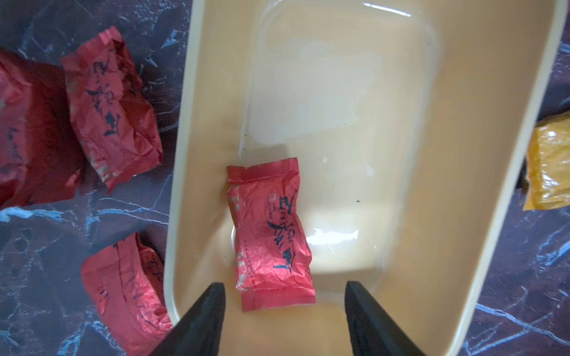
the red tea bag at pixel (274, 281) horizontal offset from tool tip: 0.3 inches to the left
distance from camera to the red tea bag at pixel (274, 281): 5.4 inches
